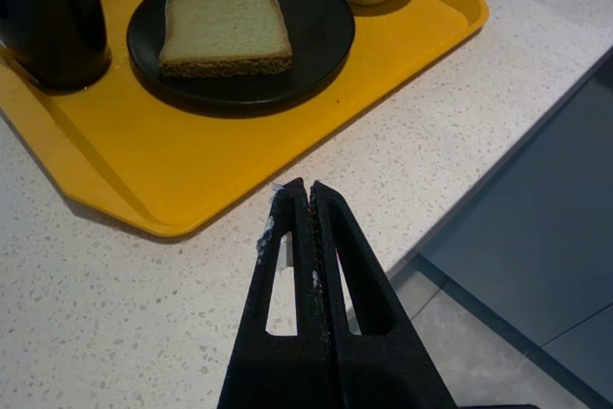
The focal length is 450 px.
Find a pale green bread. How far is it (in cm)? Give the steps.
Location: (226, 30)
Endpoints: (166, 25), (283, 21)
Apparent span = sqrt((283 - 166)**2 + (25 - 21)**2) = 117 px
True span ~ 10.2 cm
Distance from the camera = focal length * true span / apparent span = 450 * 10.2 / 117 = 39.2 cm
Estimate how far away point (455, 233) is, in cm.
98.0
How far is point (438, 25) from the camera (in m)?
0.43
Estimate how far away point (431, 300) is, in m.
1.16
